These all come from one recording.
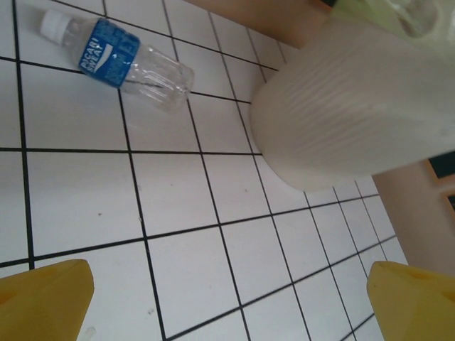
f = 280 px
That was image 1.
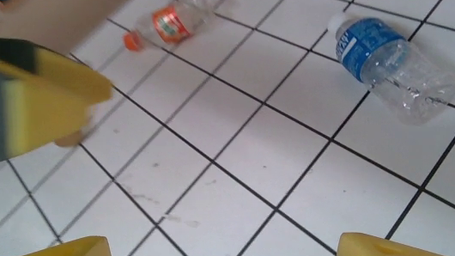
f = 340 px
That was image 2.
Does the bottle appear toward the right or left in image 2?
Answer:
Right
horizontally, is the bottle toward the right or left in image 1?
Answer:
Left
